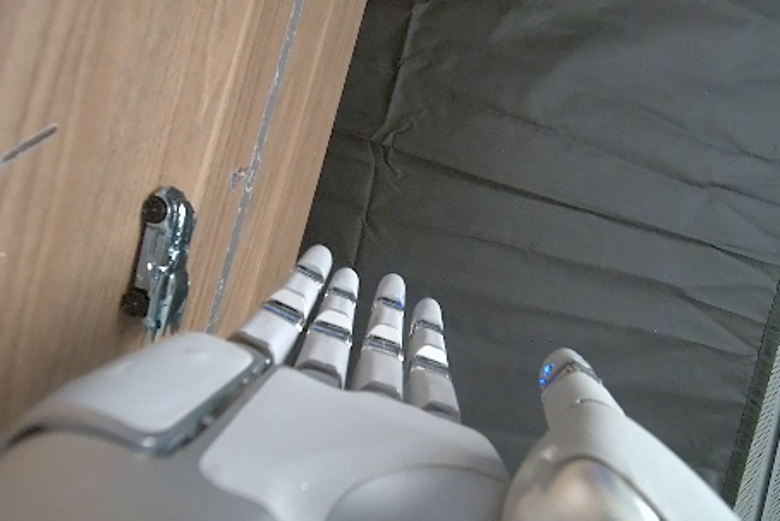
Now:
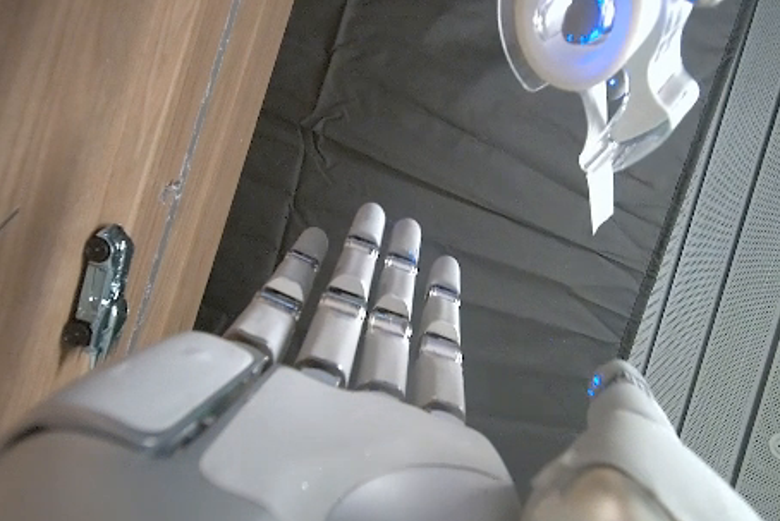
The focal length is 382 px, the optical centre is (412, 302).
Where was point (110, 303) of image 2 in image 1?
[169, 271]
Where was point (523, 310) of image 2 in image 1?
[624, 318]
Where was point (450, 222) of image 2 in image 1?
[530, 224]
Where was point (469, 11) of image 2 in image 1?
[538, 3]
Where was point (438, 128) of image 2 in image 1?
[512, 126]
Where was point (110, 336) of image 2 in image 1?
[169, 309]
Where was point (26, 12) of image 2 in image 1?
out of view
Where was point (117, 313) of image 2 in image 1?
[177, 284]
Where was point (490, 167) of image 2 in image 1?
[572, 161]
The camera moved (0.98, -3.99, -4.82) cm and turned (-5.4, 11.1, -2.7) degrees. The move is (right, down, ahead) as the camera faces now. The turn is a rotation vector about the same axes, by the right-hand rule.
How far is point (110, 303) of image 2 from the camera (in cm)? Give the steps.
In image 1: (169, 271)
Lens distortion: small
Without the rotation = (169, 271) rotated by (5.4, -11.1, 2.7) degrees = (47, 210)
Shift in y = 210 - 303 = -93 px
Pixels from centre = 210 - 302 = -92 px
Depth = (focal length × move down - pixels from centre × move ahead) / shift = (382 × (-3.99) - (-92) × (-4.82)) / (-93) = (-1524.18 - 443.44) / (-93) = -1967.62 / (-93) = 21.2 cm
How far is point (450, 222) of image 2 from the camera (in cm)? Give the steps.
In image 1: (530, 224)
Lens distortion: small
Without the rotation = (530, 224) rotated by (5.4, -11.1, 2.7) degrees = (459, 193)
Shift in y = 193 - 222 = -29 px
Pixels from centre = 193 - 302 = -109 px
Depth = (focal length × move down - pixels from centre × move ahead) / shift = (382 × (-3.99) - (-109) × (-4.82)) / (-29) = (-1524.18 - 525.38) / (-29) = -2049.56 / (-29) = 70.7 cm
